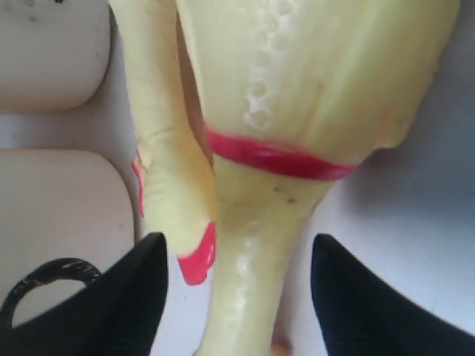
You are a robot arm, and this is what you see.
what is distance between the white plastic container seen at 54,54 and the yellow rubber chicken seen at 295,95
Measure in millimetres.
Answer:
roughly 164 millimeters
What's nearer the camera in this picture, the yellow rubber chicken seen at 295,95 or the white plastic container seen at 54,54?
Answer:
the yellow rubber chicken
